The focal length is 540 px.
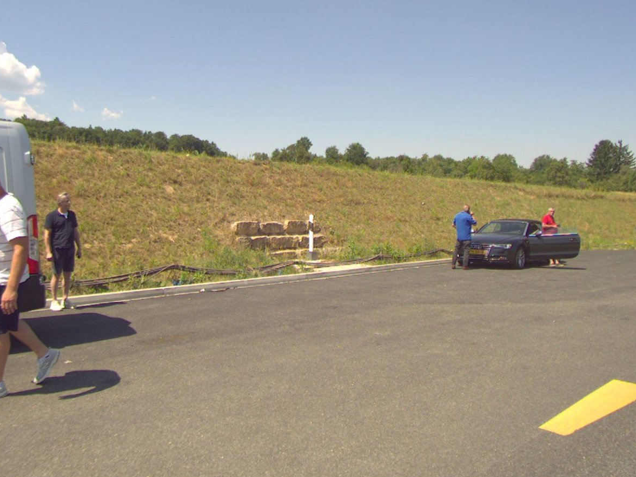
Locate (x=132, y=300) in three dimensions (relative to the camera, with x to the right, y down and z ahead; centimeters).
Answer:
(-321, 104, 899)

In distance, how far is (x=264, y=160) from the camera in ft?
65.1

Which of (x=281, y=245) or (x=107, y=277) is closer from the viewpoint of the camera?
(x=107, y=277)

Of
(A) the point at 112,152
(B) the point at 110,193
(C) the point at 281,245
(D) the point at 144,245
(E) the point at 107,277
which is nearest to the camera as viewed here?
(E) the point at 107,277

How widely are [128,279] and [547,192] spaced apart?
30.6 m

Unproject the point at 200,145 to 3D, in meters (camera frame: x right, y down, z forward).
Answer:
(-3.97, -3.00, 17.62)

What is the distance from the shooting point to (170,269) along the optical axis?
1163 centimetres

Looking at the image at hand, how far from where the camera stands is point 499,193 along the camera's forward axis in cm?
3053

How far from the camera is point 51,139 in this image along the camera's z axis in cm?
1383

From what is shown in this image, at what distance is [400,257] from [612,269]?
5586mm

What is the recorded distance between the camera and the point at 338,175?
870 inches

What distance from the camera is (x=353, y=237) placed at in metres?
17.5

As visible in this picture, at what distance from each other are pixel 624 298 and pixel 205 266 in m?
8.26

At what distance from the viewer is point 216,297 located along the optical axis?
31.3 ft

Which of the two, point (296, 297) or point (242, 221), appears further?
point (242, 221)

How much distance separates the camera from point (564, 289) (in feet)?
37.8

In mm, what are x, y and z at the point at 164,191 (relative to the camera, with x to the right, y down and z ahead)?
(-4311, -1247, 14575)

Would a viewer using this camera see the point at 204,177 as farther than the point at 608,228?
No

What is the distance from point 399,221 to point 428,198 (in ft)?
14.3

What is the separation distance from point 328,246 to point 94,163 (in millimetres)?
7501

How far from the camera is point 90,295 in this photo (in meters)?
8.95

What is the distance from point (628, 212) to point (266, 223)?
1311 inches

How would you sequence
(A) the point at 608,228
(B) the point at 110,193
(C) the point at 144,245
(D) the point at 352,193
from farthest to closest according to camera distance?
1. (A) the point at 608,228
2. (D) the point at 352,193
3. (B) the point at 110,193
4. (C) the point at 144,245
